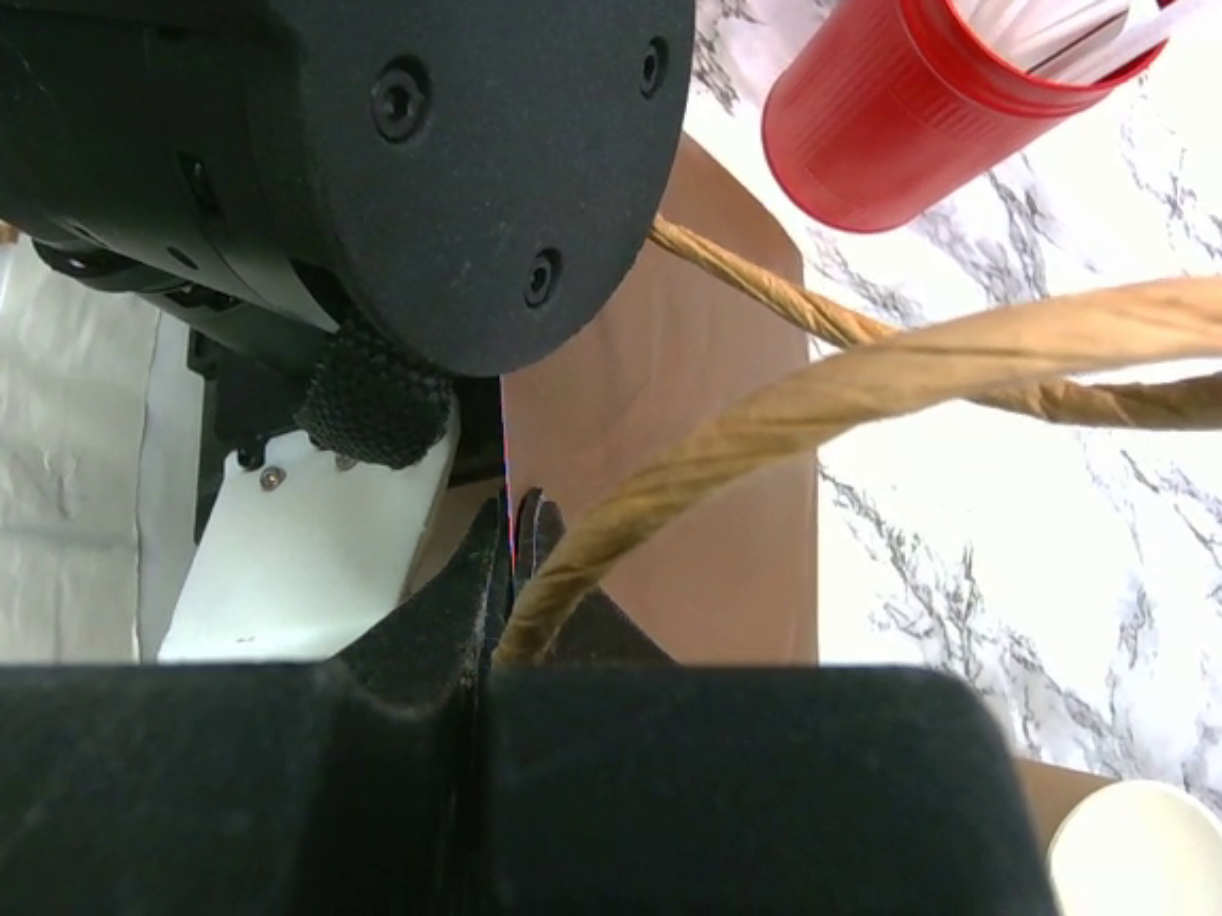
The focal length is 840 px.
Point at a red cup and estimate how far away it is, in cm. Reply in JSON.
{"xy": [893, 109], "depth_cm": 34.5}
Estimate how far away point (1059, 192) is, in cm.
46.9
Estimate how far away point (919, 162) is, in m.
0.367
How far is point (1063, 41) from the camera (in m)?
0.335
